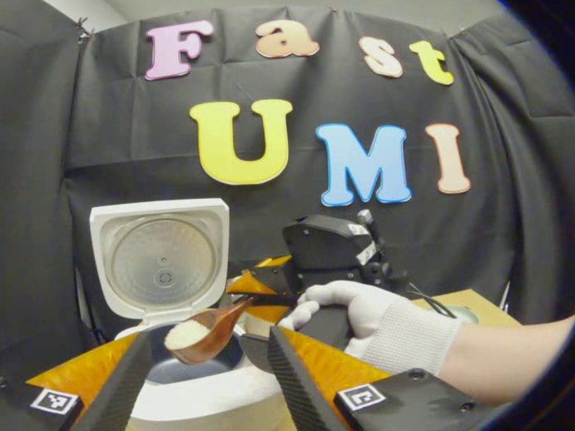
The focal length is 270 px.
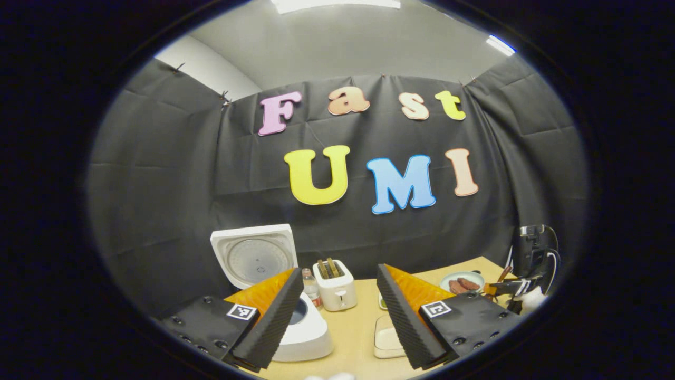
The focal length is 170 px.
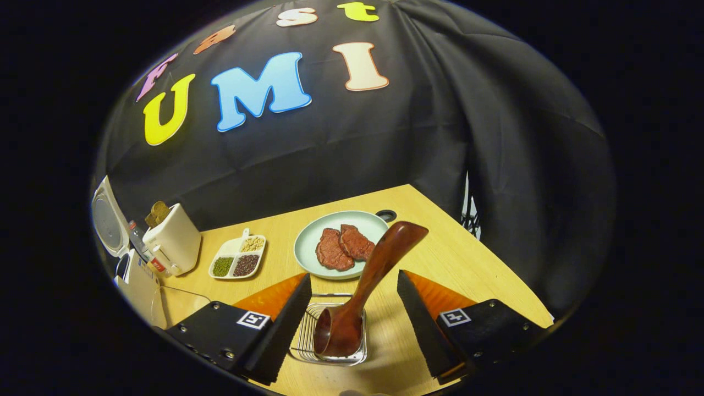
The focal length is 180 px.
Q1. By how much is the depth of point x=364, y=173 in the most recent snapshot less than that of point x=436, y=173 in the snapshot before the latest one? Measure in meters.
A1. 0.169 m

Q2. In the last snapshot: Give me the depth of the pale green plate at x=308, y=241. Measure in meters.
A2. 0.366 m

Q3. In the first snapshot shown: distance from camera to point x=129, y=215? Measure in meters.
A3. 0.355 m

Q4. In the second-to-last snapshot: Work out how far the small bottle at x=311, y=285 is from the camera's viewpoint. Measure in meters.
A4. 0.518 m

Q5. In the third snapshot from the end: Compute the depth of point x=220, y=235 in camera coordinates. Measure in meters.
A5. 0.478 m

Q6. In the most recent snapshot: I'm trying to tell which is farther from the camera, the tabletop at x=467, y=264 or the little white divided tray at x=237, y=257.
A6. The little white divided tray

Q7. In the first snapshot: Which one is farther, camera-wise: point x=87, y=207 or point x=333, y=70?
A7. Point x=333, y=70

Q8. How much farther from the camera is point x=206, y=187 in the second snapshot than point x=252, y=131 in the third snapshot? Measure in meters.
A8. 0.303 m

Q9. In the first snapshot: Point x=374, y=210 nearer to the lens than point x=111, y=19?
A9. Yes

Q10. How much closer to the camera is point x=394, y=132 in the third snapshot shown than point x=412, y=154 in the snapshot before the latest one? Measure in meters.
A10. 0.248 m

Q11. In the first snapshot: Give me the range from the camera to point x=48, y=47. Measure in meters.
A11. 0.507 m

